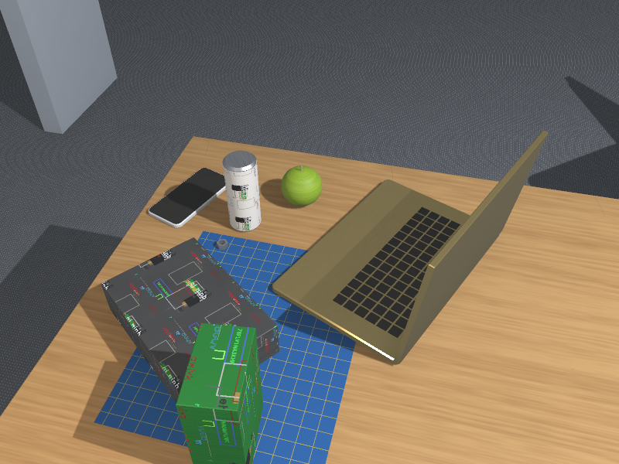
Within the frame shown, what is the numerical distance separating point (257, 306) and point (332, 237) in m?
0.22

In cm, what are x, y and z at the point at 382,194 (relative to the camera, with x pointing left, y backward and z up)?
(-12.9, -104.5, 6.6)

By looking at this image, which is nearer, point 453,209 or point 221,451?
point 221,451

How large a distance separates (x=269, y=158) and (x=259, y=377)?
1.776 feet

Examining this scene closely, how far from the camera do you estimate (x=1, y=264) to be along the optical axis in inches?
72.85

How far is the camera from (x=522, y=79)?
106.31 inches

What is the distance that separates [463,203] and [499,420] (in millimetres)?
419

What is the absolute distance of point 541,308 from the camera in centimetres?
87.3

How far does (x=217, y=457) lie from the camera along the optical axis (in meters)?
0.65

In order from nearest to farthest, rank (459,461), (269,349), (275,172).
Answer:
(459,461) → (269,349) → (275,172)

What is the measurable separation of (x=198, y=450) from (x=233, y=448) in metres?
0.04

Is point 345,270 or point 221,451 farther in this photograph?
point 345,270

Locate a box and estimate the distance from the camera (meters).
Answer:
(222, 396), 0.584 meters

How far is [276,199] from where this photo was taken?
105.4 centimetres

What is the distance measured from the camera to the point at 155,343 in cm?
75.4

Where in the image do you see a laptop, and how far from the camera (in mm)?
[394, 259], 928 mm

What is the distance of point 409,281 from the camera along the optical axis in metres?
0.89

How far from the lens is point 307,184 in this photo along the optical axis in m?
0.99

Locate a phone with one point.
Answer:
(189, 198)

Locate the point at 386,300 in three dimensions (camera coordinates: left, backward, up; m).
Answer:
(-0.113, -0.867, -0.101)
